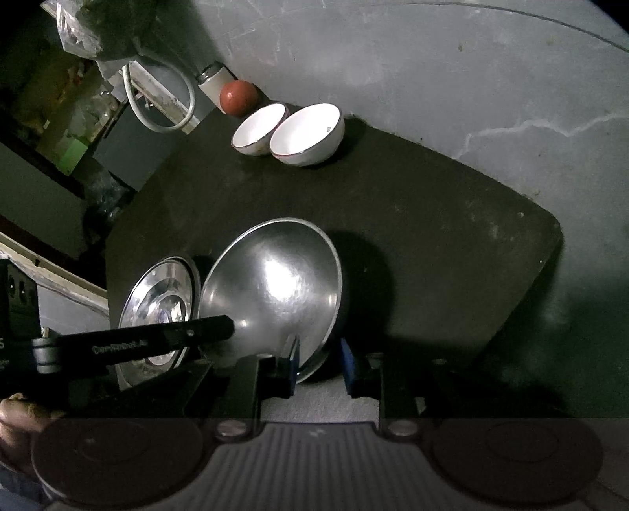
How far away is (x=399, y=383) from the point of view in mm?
76

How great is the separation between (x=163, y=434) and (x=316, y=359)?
109 mm

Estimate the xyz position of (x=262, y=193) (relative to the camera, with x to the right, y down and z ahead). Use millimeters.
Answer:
(-67, -93, 331)

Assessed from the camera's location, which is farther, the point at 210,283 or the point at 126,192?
the point at 126,192

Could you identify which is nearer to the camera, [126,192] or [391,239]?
[391,239]

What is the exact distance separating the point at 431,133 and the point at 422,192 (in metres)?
0.059

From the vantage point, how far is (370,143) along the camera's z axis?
0.920 ft

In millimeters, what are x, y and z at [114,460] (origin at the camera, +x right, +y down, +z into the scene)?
(-38, 36, 36)

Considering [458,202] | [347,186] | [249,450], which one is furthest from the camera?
[347,186]

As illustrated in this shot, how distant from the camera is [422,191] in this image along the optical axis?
0.748 ft

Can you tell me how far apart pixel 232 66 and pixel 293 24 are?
293mm

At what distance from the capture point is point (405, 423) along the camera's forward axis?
54mm

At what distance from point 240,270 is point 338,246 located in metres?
0.085

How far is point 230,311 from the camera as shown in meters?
0.208

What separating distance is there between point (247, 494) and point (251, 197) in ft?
1.098

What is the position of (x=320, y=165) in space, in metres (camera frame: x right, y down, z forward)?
(0.002, -0.116, 0.302)

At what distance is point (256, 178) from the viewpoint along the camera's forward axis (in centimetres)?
35.0

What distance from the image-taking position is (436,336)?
0.178 metres

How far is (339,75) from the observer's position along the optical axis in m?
0.252

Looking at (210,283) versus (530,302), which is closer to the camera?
(530,302)

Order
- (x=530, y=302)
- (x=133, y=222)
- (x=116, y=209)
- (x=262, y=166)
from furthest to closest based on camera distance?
(x=116, y=209)
(x=133, y=222)
(x=262, y=166)
(x=530, y=302)

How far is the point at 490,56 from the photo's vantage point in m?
0.110

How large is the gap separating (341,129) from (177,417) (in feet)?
0.936
